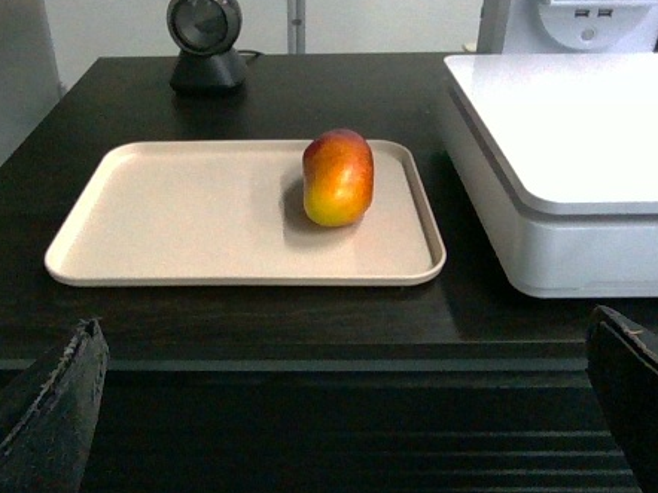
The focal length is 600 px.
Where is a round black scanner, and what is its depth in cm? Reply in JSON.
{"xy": [206, 36], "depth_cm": 73.9}
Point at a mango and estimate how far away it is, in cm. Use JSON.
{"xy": [337, 177], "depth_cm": 47.2}
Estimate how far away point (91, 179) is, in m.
0.55
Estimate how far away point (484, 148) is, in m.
0.46
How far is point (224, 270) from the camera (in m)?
0.45
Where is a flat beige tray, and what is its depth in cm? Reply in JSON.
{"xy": [186, 218], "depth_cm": 51.1}
